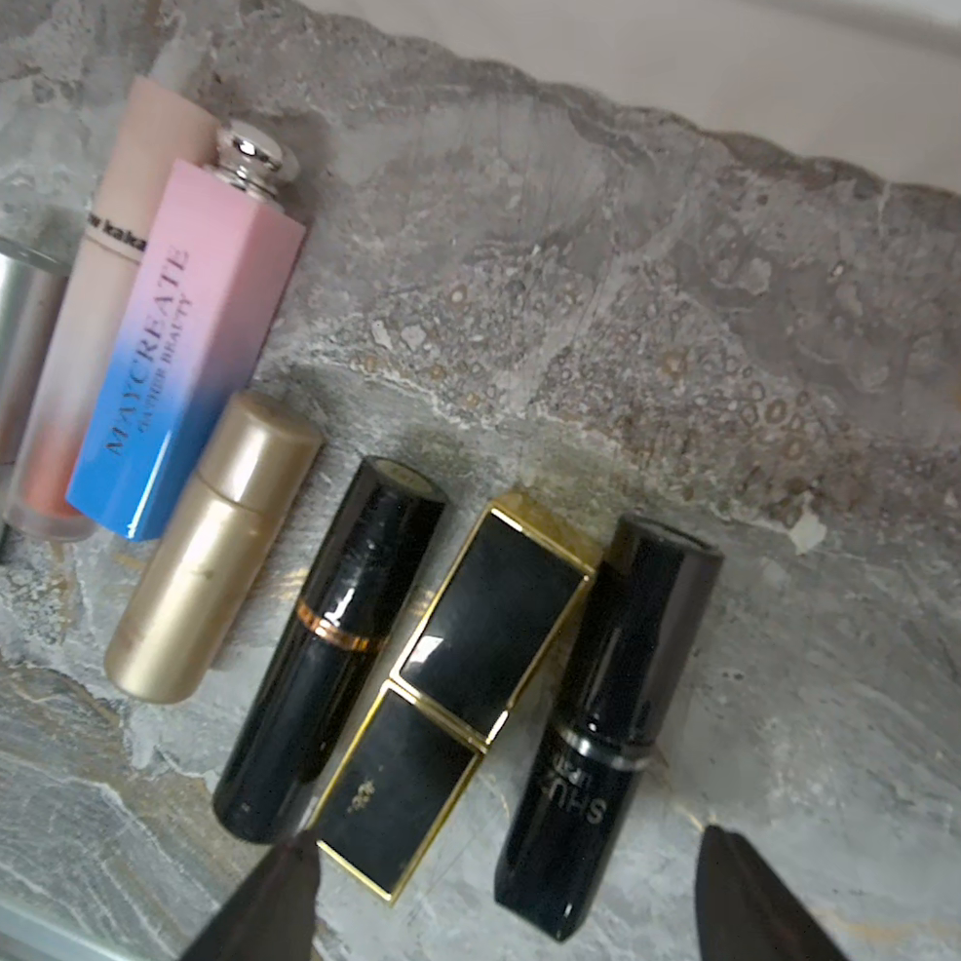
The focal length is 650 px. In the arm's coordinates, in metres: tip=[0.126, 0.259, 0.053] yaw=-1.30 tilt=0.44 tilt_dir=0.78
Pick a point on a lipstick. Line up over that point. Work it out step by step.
Lipstick: pixel (660, 569)
Where the gripper would land: (552, 781)
Error right in the picture ≈ 0.019 m
Error up in the picture ≈ 0.038 m
Picture right, in the arm's axes = (cos(yaw), sin(yaw)) = (cos(-1.30), sin(-1.30)) = (0.267, -0.964)
Picture up, in the arm's axes = (-sin(yaw), cos(yaw)) = (0.964, 0.267)
Move = error right × picture right + error up × picture up = 0.019 × (0.267, -0.964) + 0.038 × (0.964, 0.267) = (0.042, -0.008) m
New position = tip + move = (0.126, 0.259) + (0.042, -0.008) = (0.168, 0.251) m
Distance to move = √(0.042² + (-0.008)²) = 0.043 m
Lined up before the move (within 0.02 m)? 0.043 ≥ 0.02, so no
